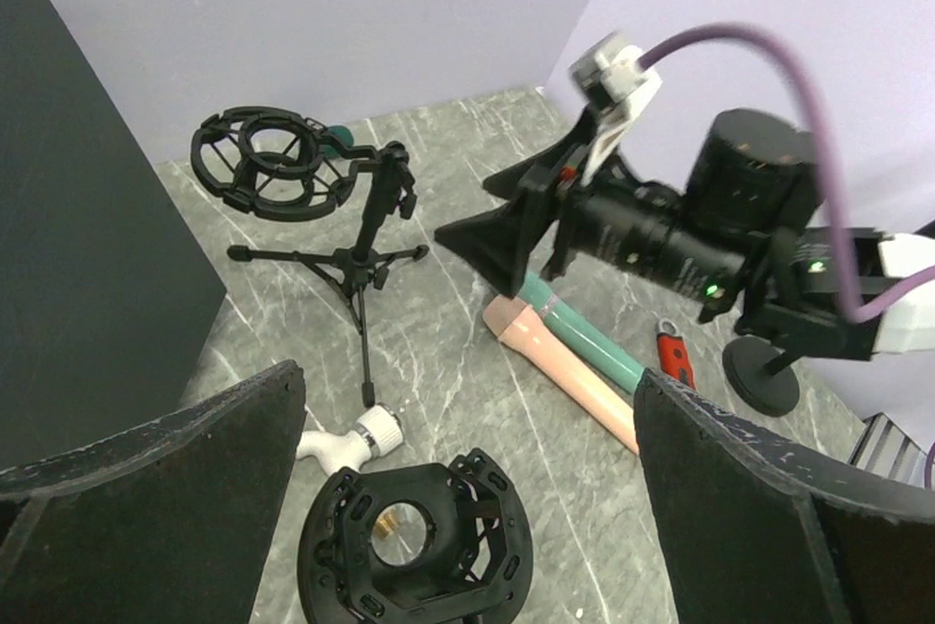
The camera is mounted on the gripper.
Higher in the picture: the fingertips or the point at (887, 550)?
the fingertips
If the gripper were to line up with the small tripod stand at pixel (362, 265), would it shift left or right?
left
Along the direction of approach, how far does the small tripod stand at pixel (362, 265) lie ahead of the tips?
26.5cm
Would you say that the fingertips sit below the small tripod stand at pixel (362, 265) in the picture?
yes
